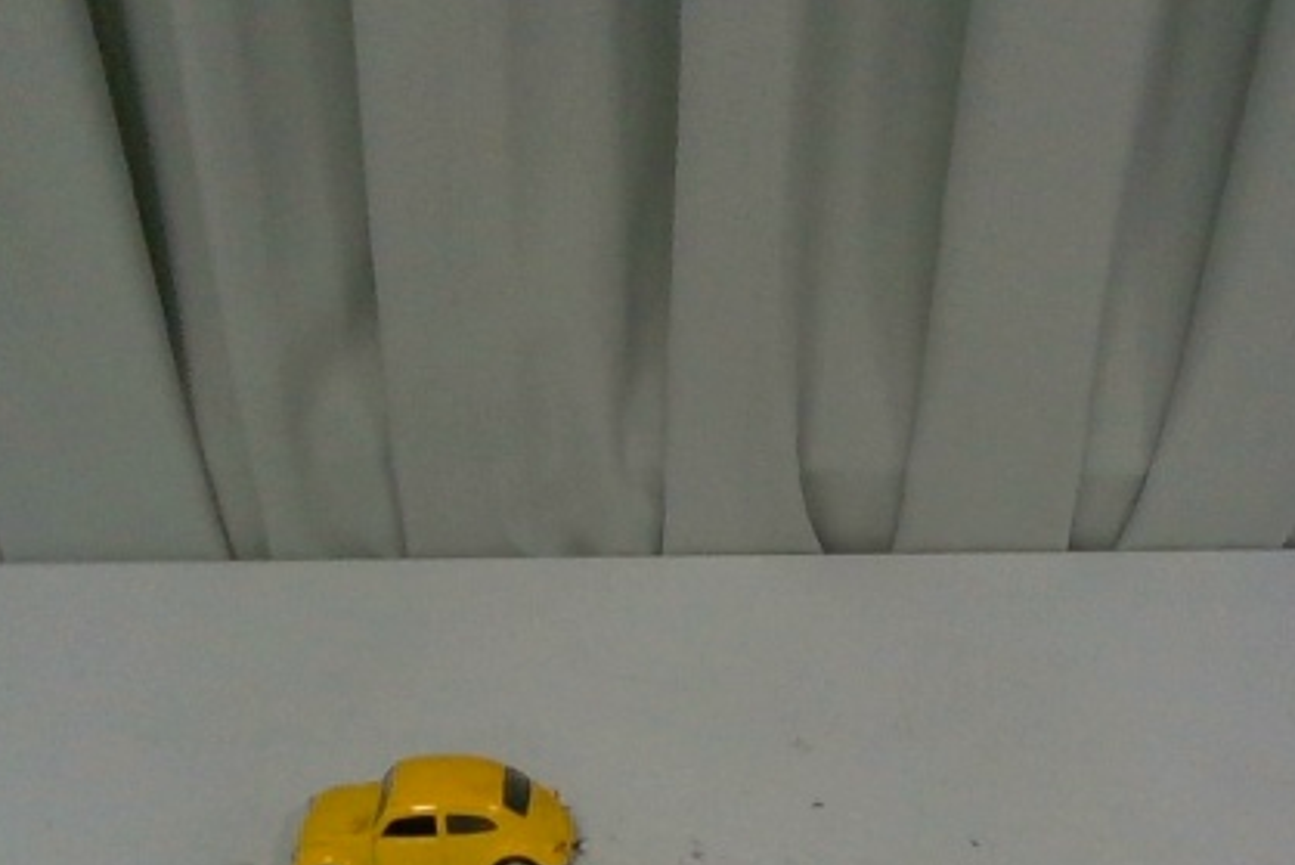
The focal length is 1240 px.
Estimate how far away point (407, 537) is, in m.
0.67
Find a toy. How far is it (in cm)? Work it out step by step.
Location: (447, 823)
Edges: (303, 832), (572, 819)
Apparent size = √((572 - 303)² + (832 - 819)²) = 269 px
Real size ≈ 9.7 cm
Distance = focal length · real size / apparent size = 1240 · 9.7 / 269 = 44.7 cm
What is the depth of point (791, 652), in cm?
64.4
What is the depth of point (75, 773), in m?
0.55
